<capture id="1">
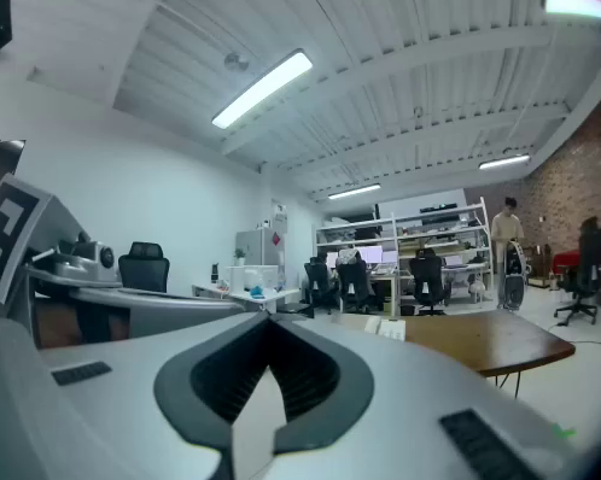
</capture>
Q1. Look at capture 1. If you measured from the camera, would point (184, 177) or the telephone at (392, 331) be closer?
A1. The telephone at (392, 331).

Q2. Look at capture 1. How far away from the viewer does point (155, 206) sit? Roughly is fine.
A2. Approx. 1.6 m.

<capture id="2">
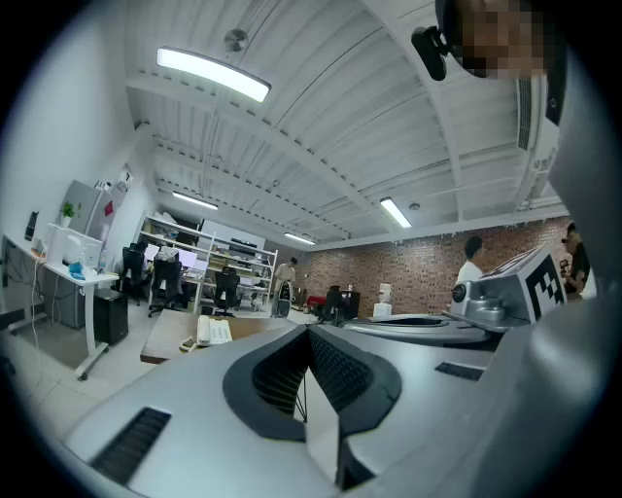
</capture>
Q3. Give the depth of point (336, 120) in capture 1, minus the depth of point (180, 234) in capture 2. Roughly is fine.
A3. -1.8 m.

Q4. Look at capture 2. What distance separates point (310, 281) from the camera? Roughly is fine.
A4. Approx. 5.3 m.

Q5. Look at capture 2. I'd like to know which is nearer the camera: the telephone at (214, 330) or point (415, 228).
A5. The telephone at (214, 330).

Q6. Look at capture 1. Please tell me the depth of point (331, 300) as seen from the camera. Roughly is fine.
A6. Approx. 3.7 m.

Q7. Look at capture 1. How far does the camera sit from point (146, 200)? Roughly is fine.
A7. Approx. 1.5 m.

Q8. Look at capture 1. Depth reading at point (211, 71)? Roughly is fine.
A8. Approx. 1.2 m.

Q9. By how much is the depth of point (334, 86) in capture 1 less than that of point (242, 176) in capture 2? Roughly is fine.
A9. 1.1 m.

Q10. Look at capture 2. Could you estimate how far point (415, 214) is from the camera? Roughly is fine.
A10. Approx. 2.8 m.

